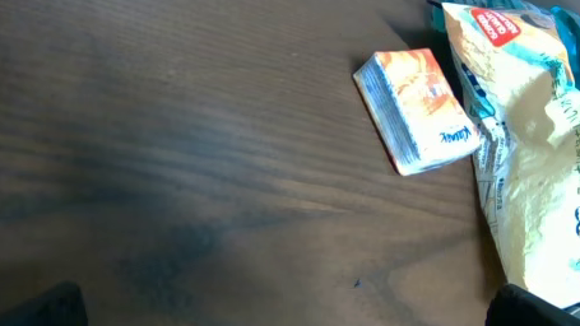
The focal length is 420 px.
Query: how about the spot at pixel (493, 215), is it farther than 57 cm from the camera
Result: no
